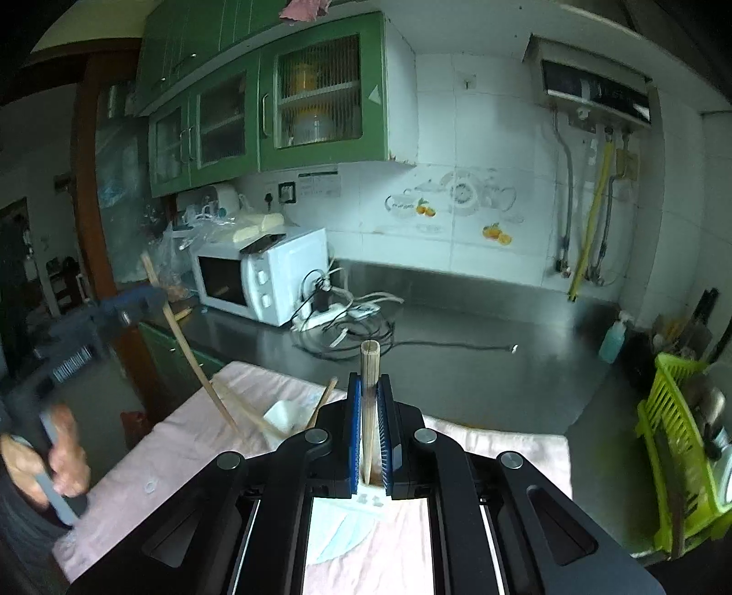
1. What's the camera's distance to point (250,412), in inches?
approximately 12.3 in
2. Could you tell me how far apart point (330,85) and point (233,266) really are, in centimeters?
approximately 60.5 cm
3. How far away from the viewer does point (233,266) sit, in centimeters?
approximately 81.3 cm
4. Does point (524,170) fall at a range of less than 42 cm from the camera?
no
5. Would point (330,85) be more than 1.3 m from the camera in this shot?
no
